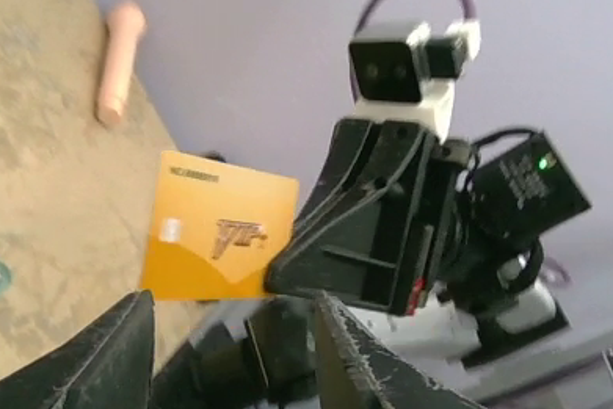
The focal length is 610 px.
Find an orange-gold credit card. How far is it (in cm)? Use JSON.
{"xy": [221, 223], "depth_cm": 23.6}
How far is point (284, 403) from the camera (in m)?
0.522
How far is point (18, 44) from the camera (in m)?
0.593
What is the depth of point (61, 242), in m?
0.511
